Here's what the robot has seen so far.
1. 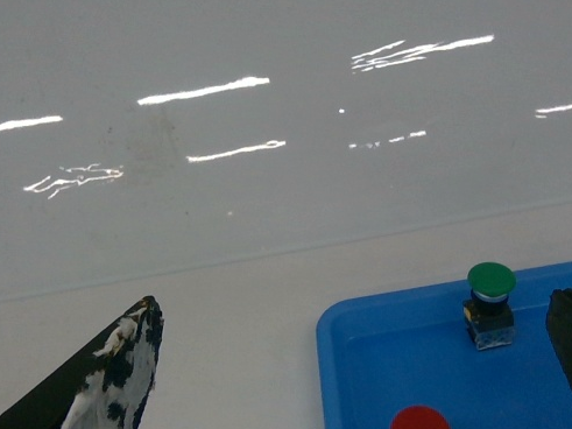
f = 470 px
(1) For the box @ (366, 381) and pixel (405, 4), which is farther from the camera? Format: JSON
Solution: {"estimate": "pixel (405, 4)"}
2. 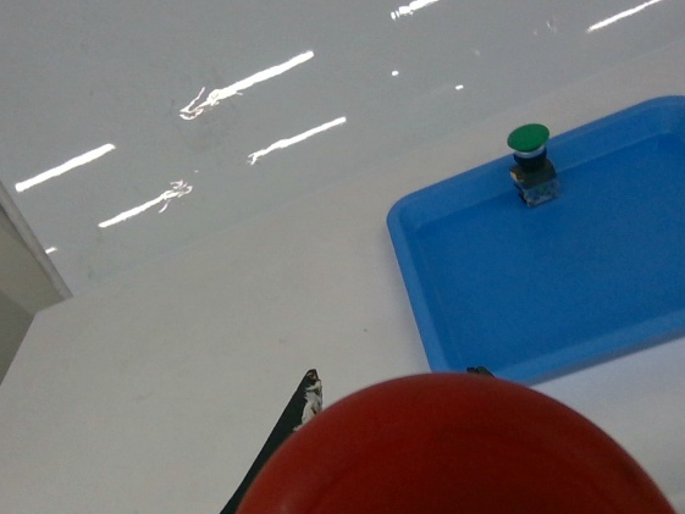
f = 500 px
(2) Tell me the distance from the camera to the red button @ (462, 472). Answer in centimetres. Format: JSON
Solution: {"estimate_cm": 6.3}
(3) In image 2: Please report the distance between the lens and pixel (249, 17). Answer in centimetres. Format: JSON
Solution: {"estimate_cm": 62.7}
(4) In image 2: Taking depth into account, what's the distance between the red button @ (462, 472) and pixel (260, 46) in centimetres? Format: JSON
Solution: {"estimate_cm": 66.0}
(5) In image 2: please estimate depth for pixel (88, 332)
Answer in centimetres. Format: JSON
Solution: {"estimate_cm": 67.2}
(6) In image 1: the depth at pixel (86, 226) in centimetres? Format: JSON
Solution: {"estimate_cm": 61.6}
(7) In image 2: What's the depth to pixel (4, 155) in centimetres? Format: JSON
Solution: {"estimate_cm": 70.1}
